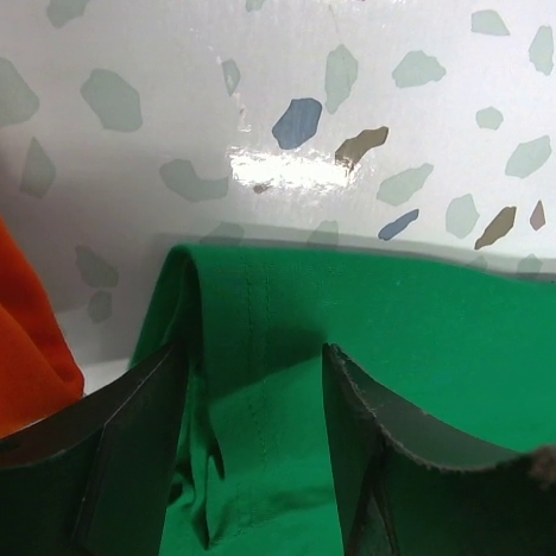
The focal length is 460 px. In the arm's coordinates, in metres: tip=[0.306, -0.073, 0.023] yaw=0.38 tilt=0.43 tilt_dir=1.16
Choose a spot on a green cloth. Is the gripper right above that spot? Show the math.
Green cloth: pixel (525, 365)
Going straight down, the gripper lands at: (253, 351)
Error right in the image: about 0.129 m
Error up in the image: about -0.045 m
Image right, in the arm's axes = (cos(yaw), sin(yaw)) = (cos(0.38), sin(0.38)) = (0.929, 0.371)
Image up, in the arm's axes = (-sin(yaw), cos(yaw)) = (-0.371, 0.929)
Move = error right * image right + error up * image up = 0.129 * (0.929, 0.371) + (-0.045) * (-0.371, 0.929) = (0.137, 0.006) m
Goal = tip + move = (0.306, -0.073) + (0.137, 0.006) = (0.443, -0.067) m
Length of the move = sqrt(0.137^2 + 0.006^2) = 0.137 m
Lined up (within 0.02 m)? 0.137 >= 0.02, so no
